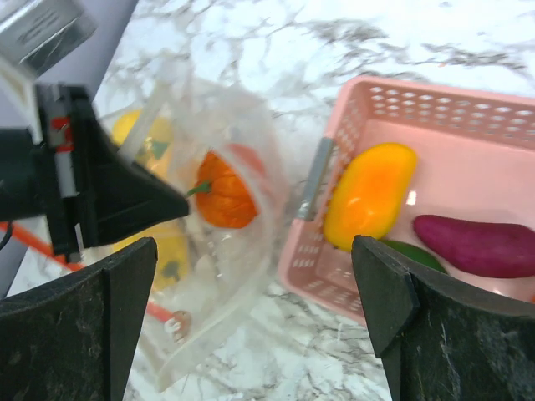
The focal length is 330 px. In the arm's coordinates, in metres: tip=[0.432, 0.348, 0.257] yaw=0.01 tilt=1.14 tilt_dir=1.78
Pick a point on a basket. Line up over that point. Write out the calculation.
Basket: pixel (471, 137)
Where the gripper would land: (345, 261)
Error right in the image ≈ 0.135 m
Error up in the image ≈ 0.118 m
Image right, in the arm's axes = (cos(yaw), sin(yaw)) = (cos(0.01), sin(0.01)) = (1.000, 0.010)
Image up, in the arm's axes = (-sin(yaw), cos(yaw)) = (-0.010, 1.000)
Move = error right · image right + error up · image up = 0.135 · (1.000, 0.010) + 0.118 · (-0.010, 1.000) = (0.134, 0.119) m
Goal = tip + move = (0.432, 0.348) + (0.134, 0.119) = (0.566, 0.467) m
Distance to move = √(0.134² + 0.119²) = 0.179 m
Already lined up (within 0.02 m)? 0.179 ≥ 0.02, so no
